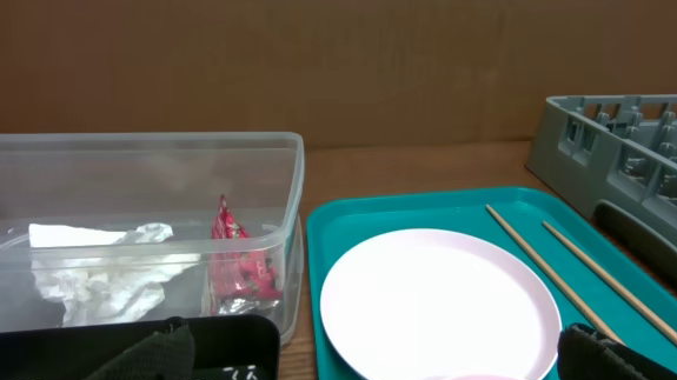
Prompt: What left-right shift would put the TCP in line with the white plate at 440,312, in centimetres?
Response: right 5.2 cm

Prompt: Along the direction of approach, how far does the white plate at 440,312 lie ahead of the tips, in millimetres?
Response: about 171 mm

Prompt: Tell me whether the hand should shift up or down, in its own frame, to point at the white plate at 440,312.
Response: down

